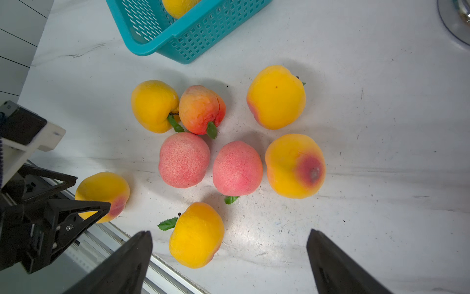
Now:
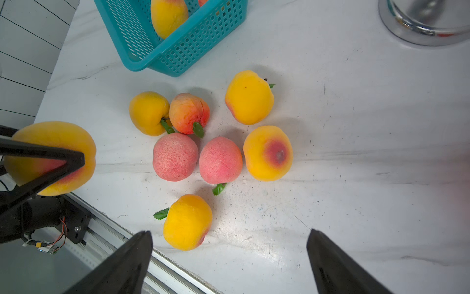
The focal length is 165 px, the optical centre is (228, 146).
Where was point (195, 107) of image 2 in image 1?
[211, 105]
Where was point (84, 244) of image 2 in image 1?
[77, 244]
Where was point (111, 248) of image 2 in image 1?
[107, 250]
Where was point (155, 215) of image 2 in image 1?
[160, 226]
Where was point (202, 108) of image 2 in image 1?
[218, 106]
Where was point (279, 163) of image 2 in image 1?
[312, 182]
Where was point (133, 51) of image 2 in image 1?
[137, 29]
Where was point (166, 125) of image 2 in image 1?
[174, 122]
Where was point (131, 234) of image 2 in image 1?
[129, 237]
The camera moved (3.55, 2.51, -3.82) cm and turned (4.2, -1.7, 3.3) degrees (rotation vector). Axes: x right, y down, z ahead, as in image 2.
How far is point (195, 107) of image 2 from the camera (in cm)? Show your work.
Match in image 1: (211, 105)
Lens distortion: small
Corrected for the turn = (211, 105) rotated by (-4.2, 1.7, -3.3) degrees = (214, 119)
Shift in x = 214 - 195 = 19 px
Pixels from centre = 214 - 228 = -14 px
Depth = (focal length * move right - pixels from centre * move ahead) / shift = (165 * 3.55 - (-14) * (-3.82)) / 19 = (585.75 - 53.48) / 19 = 532.27 / 19 = 28.0 cm
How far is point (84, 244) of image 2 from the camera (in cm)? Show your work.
Match in image 1: (77, 244)
Lens distortion: small, but non-square pixels can throw off triangulation
Depth by eye ≈ 37.9 cm
